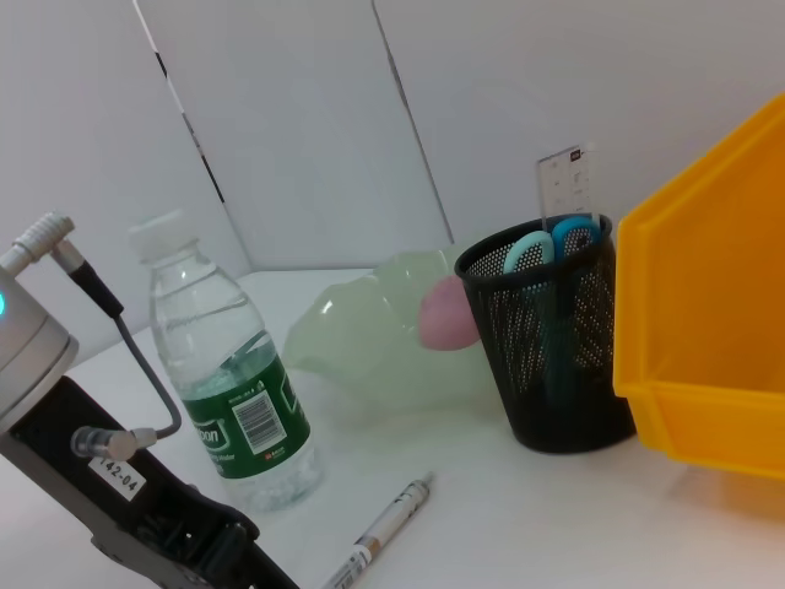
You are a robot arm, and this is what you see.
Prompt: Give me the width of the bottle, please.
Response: 0.058 m

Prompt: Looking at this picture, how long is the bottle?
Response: 0.175 m

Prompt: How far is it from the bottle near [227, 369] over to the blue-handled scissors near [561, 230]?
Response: 0.191 m

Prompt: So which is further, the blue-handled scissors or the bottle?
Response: the bottle

